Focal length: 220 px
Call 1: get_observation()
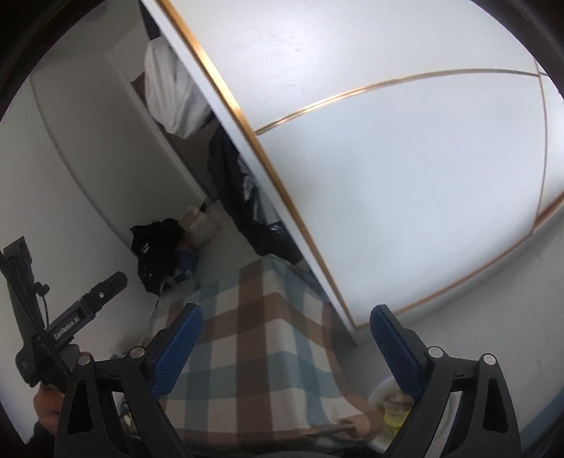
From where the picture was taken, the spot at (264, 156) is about 28.1 cm away.
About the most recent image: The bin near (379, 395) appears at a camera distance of 36.8 cm.
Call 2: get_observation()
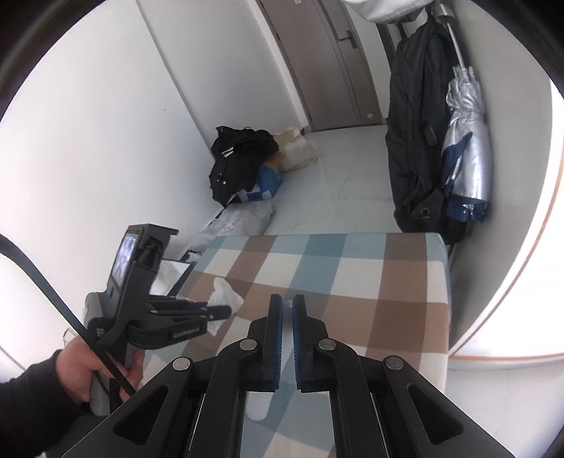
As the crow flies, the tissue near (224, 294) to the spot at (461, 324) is 41.5 cm.
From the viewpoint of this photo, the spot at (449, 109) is 19.6 cm away.
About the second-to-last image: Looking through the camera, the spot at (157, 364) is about 6.0 cm away.
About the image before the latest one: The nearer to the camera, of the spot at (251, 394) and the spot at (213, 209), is the spot at (251, 394).
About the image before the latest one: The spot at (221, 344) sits 38.1 cm from the camera.
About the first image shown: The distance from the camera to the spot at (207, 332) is 42.1 cm.
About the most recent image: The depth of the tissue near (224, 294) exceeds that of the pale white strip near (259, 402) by 6.3 cm.
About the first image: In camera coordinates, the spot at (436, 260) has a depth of 42.6 cm.
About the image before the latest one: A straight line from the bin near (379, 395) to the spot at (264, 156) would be 52.2 cm long.
